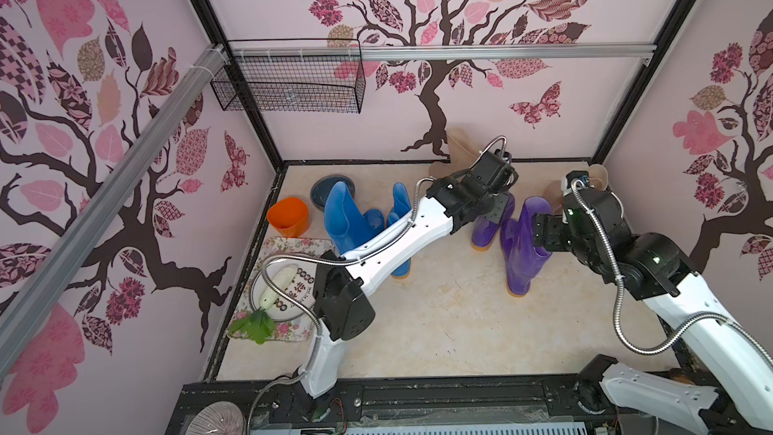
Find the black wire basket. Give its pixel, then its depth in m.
(316, 85), 0.815 m
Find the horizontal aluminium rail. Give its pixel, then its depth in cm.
(270, 53), 92.5 cm
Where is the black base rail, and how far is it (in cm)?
(524, 398), 76.8 cm
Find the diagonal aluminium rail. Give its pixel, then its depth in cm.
(179, 106), 72.5 cm
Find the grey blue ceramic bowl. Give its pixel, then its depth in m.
(318, 190), 1.077 m
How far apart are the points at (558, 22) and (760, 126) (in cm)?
50.9
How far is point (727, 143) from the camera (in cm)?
74.9
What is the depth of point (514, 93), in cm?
107.9
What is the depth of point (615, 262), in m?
0.45
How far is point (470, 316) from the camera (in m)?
0.88
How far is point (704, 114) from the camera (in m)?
0.81
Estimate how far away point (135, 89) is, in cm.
65.6
